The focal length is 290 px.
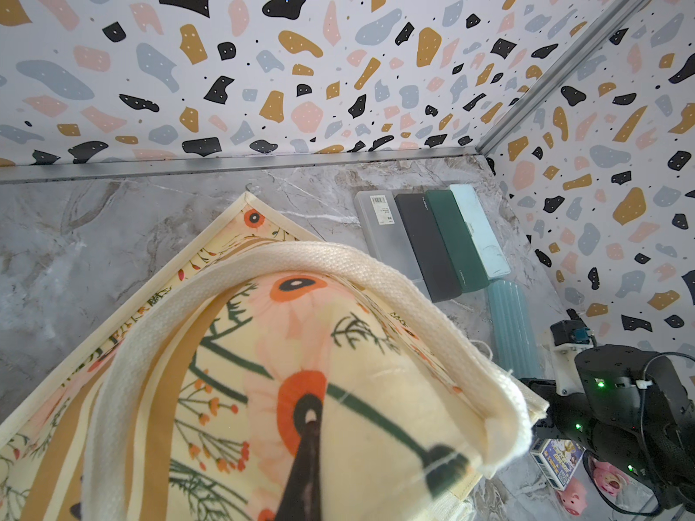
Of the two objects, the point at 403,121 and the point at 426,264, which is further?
the point at 403,121

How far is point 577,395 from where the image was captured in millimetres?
367

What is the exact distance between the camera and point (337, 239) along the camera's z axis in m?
0.499

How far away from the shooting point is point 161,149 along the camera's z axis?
42.8 centimetres

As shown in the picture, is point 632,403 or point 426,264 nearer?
point 632,403

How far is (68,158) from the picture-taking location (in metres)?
0.381

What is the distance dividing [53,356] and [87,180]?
0.215 meters

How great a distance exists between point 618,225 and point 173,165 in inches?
32.54

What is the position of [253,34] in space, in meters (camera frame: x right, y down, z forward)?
(-0.112, -0.250, 0.348)

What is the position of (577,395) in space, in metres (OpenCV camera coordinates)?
(0.279, 0.154, 0.367)

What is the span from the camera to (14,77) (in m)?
0.288

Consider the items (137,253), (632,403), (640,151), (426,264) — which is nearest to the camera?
(632,403)

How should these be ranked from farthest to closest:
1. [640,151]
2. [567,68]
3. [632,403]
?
[567,68] > [640,151] > [632,403]

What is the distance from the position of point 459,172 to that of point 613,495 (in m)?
0.625

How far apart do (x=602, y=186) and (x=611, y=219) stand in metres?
0.066

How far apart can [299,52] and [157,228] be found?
291 mm

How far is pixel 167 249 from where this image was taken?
38.0cm

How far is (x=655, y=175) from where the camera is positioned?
22.29 inches

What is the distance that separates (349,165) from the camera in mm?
567

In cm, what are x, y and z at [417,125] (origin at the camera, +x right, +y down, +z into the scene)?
(14.1, -26.1, 62.4)

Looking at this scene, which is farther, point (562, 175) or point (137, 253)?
point (562, 175)

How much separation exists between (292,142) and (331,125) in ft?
0.245

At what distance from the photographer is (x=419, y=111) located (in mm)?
589
